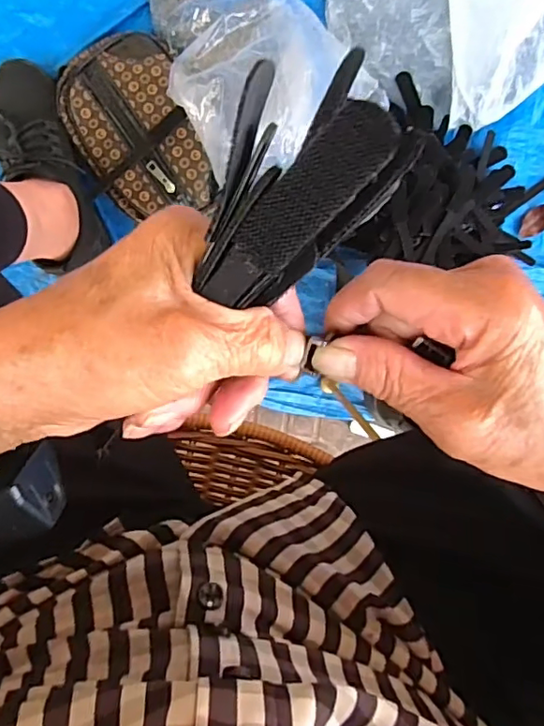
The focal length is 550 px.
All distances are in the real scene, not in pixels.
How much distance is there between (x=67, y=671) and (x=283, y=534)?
0.394ft

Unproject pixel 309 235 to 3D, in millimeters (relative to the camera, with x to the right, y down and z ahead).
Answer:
(10, -37, 153)

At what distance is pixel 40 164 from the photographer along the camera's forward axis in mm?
512

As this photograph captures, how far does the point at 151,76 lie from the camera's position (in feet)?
1.773

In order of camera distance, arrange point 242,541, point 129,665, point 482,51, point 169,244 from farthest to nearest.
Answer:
point 482,51
point 242,541
point 129,665
point 169,244

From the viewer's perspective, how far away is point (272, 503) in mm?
347

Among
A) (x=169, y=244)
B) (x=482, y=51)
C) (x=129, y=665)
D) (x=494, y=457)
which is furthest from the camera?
(x=482, y=51)

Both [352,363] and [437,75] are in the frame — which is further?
[437,75]

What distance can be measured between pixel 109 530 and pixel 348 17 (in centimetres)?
56.1

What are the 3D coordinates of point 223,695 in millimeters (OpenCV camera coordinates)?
(-16, 102, 191)

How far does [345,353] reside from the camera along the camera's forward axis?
20.8 centimetres

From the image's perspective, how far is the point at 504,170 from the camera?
0.599 metres

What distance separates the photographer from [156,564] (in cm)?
29.2

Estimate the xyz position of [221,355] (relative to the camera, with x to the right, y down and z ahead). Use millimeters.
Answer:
(-16, -3, 175)

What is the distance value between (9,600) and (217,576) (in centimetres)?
10.6

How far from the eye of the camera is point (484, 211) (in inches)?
24.74

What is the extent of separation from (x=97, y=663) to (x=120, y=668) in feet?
0.034

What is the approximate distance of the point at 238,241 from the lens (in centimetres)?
16.1

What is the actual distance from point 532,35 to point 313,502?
499mm

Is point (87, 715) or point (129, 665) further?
point (129, 665)

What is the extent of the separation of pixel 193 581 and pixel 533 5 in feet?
1.813

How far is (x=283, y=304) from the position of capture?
20.9cm

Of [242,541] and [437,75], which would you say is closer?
[242,541]
